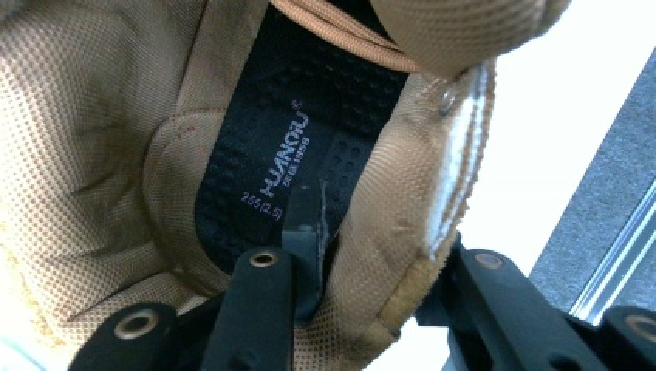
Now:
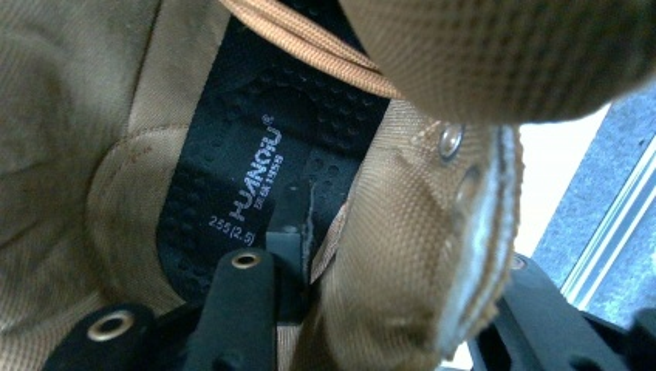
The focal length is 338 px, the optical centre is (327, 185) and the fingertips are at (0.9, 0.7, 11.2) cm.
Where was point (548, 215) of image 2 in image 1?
[559, 215]
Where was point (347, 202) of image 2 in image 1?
[362, 175]
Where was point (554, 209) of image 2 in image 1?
[566, 209]
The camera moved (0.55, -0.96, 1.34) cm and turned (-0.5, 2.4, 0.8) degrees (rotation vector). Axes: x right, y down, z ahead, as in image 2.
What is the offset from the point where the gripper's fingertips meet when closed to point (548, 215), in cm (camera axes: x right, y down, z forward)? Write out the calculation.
In image 1: (559, 215)
Lens distortion: small
Corrected for the turn = (559, 215) rotated by (0.5, -2.4, -0.8) degrees = (539, 208)
Parallax in x = 539 − 548 = -9 px, too small to triangulate
Depth by eye ≈ 20.6 cm
Right of the camera = (x − centre x) × depth / focal length = (548 − 327) × 20.6 / 338 = 13.5 cm
Down from the camera = (y − centre y) × depth / focal length = (215 − 185) × 20.6 / 338 = 1.8 cm
Offset = (right, down, depth) − fingertips = (13.5, 1.8, 20.6) − (0.9, 0.7, 11.2) = (12.6, 1.1, 9.4) cm
Between the fingers? no
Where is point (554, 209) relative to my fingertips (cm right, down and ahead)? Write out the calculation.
In image 1: (566, 209)
Lens distortion: small
Corrected for the turn = (566, 209) rotated by (0.5, -2.4, -0.8) degrees = (546, 202)
Parallax in x = 546 − 554 = -8 px, too small to triangulate
Depth by eye ≈ 20.6 cm
Right of the camera ≈ 14.0 cm
Down from the camera ≈ 1.5 cm
Offset = (right, down, depth) − fingertips = (14.0, 1.5, 20.6) − (0.9, 0.7, 11.2) = (13.1, 0.8, 9.4) cm
Between the fingers? no
